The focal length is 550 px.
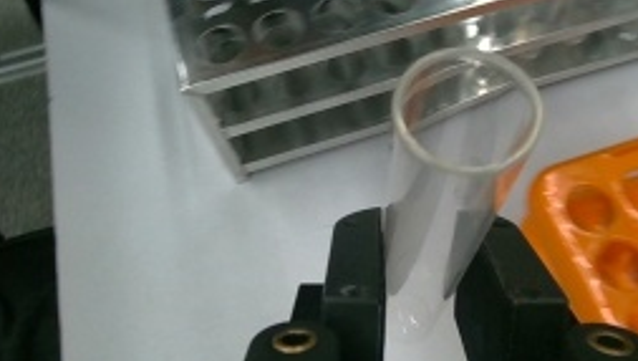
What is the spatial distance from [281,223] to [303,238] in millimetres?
13

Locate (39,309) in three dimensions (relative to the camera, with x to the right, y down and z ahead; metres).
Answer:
(-0.182, 0.085, 0.369)

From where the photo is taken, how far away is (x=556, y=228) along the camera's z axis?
0.185 metres

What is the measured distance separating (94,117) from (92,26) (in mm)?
67

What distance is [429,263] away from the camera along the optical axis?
0.273 feet

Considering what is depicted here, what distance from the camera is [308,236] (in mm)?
252

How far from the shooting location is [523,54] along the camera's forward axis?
260 mm

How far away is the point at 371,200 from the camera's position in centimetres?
25.6

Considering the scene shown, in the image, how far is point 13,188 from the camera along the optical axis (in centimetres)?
111.6

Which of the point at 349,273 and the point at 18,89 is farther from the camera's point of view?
the point at 18,89

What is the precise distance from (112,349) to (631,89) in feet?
0.897

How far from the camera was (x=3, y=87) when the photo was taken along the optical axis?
4.100 ft

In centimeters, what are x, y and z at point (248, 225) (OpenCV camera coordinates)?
(-3.2, 2.2, 25.9)

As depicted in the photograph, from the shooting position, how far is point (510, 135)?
0.236 feet

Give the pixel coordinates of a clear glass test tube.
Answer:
(455,177)

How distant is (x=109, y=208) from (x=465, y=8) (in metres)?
0.188

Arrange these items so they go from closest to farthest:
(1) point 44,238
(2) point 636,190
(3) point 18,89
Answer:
(2) point 636,190
(1) point 44,238
(3) point 18,89

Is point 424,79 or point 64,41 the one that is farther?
point 64,41
